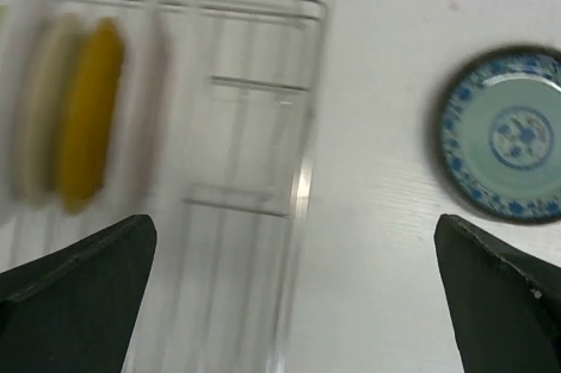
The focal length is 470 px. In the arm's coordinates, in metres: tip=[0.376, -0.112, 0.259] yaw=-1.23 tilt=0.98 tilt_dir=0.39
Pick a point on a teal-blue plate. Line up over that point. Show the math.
Teal-blue plate: pixel (528, 125)
Where the gripper would land: (321, 211)
Error right in the image ~ 0.176 m
Error up in the image ~ 0.070 m
Image right, in the arm's axes = (cos(yaw), sin(yaw)) = (cos(-1.23), sin(-1.23)) = (0.334, -0.942)
Image up, in the arm's axes = (-sin(yaw), cos(yaw)) = (0.942, 0.334)
Move = error right * image right + error up * image up = 0.176 * (0.334, -0.942) + 0.070 * (0.942, 0.334) = (0.125, -0.142) m
New position = tip + move = (0.376, -0.112) + (0.125, -0.142) = (0.501, -0.254) m
Length of the move = sqrt(0.125**2 + (-0.142)**2) = 0.189 m
Lined up already (within 0.02 m)? 0.189 >= 0.02, so no
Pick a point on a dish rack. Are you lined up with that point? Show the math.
Dish rack: pixel (244, 0)
Where the gripper would land: (321, 211)
Error right in the image ~ -0.068 m
Error up in the image ~ 0.193 m
Image right, in the arm's axes = (cos(yaw), sin(yaw)) = (cos(-1.23), sin(-1.23)) = (0.334, -0.942)
Image up, in the arm's axes = (-sin(yaw), cos(yaw)) = (0.942, 0.334)
Move = error right * image right + error up * image up = -0.068 * (0.334, -0.942) + 0.193 * (0.942, 0.334) = (0.159, 0.129) m
New position = tip + move = (0.376, -0.112) + (0.159, 0.129) = (0.535, 0.017) m
Length of the move = sqrt(0.159**2 + 0.129**2) = 0.205 m
Lined up (within 0.02 m)? 0.205 >= 0.02, so no
